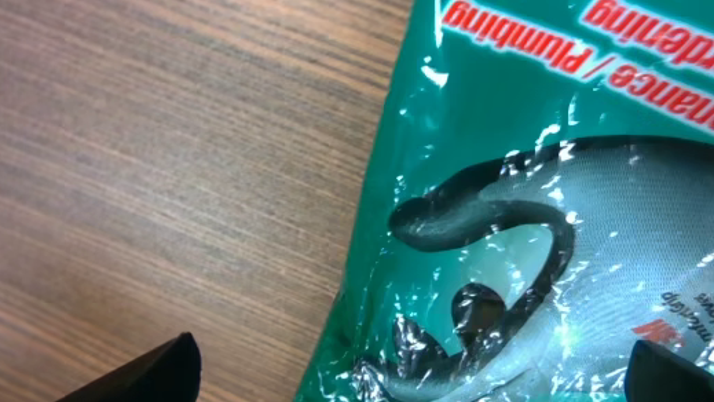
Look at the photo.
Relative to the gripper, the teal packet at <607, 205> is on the right.
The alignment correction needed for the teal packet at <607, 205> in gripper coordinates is 4.8 cm to the right and 2.4 cm up.
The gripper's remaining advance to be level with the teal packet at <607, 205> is 2.7 cm.
